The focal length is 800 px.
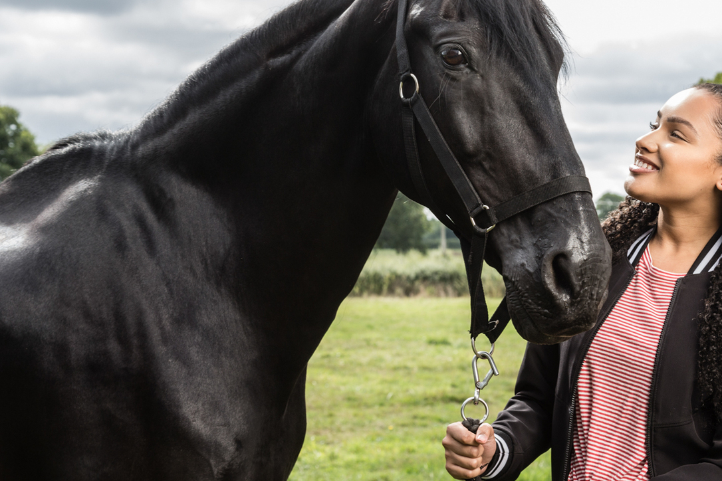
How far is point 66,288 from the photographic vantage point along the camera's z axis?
2.11 m

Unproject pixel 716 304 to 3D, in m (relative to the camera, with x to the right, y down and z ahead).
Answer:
(0.92, 0.17, 2.03)

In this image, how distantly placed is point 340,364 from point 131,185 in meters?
10.3

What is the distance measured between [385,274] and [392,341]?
40.6ft

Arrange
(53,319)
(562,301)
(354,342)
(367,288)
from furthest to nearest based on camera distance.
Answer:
(367,288), (354,342), (53,319), (562,301)

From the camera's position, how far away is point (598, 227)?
1797 millimetres

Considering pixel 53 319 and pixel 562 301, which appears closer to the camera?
pixel 562 301

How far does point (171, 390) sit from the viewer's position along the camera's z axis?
204 cm

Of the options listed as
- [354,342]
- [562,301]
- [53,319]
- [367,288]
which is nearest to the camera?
[562,301]

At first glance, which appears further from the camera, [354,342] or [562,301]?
[354,342]

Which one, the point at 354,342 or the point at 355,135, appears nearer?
the point at 355,135

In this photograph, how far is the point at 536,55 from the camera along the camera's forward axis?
1.89 metres

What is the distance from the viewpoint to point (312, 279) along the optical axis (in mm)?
2209

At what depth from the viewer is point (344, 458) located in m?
7.26

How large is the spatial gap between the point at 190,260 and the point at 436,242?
62730 mm

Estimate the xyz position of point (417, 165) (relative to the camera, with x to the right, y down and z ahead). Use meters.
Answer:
(0.14, -0.18, 1.93)

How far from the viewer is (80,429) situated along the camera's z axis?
2011mm

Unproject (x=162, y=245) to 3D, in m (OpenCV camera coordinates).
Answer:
(-0.54, 0.01, 2.19)

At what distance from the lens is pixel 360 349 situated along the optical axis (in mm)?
13811

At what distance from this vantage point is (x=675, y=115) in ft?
7.13

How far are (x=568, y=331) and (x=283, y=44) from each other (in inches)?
45.0

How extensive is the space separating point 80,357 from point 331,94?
94 cm

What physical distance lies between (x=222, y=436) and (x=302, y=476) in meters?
4.90
